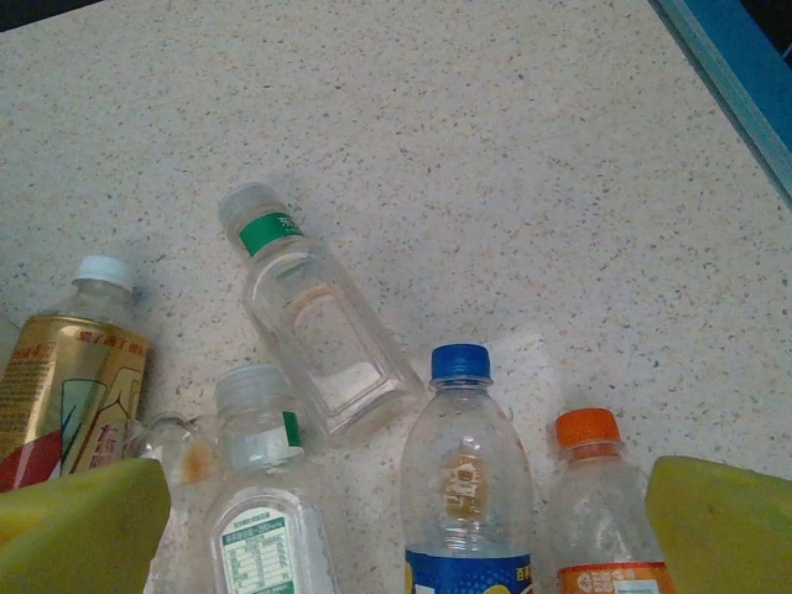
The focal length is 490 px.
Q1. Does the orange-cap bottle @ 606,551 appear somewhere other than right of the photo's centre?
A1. no

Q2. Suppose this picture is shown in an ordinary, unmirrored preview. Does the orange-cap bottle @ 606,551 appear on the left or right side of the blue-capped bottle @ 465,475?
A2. right

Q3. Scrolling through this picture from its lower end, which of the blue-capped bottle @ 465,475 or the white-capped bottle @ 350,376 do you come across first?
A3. the blue-capped bottle

